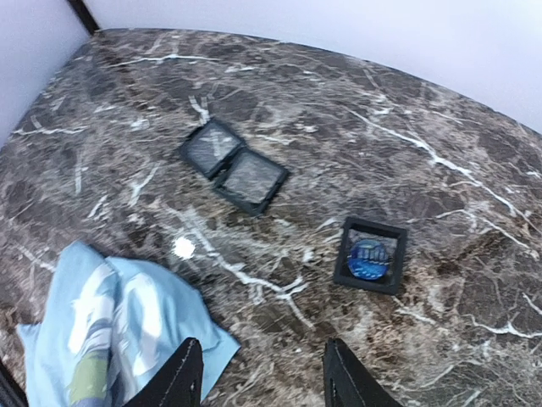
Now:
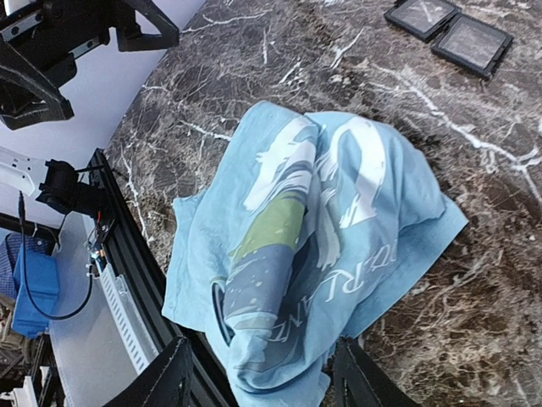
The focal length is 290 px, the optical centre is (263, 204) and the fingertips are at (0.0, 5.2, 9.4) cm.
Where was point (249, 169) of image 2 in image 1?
[68, 313]
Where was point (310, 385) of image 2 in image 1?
out of view
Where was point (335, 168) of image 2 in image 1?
[126, 322]
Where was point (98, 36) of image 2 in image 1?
out of view
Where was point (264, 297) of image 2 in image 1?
out of view
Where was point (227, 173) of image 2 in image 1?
[53, 314]
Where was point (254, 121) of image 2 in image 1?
[67, 266]
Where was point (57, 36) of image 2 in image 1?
out of view
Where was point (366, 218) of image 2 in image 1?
[147, 369]
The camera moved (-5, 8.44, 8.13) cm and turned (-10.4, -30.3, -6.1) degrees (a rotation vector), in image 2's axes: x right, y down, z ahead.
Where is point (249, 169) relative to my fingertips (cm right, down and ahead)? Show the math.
In image 1: (68, 313)
Lens distortion: too large to triangulate
Depth ≈ 27.3 cm
Right of the camera = (x - centre x) × depth / focal length = (249 - 263) × 27.3 / 290 = -1.3 cm
Down from the camera = (y - centre y) × depth / focal length = (169 - 204) × 27.3 / 290 = -3.3 cm
Offset = (right, down, depth) - fingertips = (-1.3, -3.3, 27.3) - (0.0, 5.2, 9.4) = (-1.3, -8.5, 17.9) cm
Between the fingers? no
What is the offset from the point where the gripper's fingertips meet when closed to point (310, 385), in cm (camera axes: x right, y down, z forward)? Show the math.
In image 1: out of view, so can't triangulate
Depth ≈ 13.1 cm
Right of the camera ≈ 2.5 cm
Down from the camera ≈ 9.5 cm
Offset = (right, down, depth) - fingertips = (2.5, 9.5, 13.1) - (0.0, 5.2, 9.4) = (2.5, 4.3, 3.7) cm
Between the fingers? no
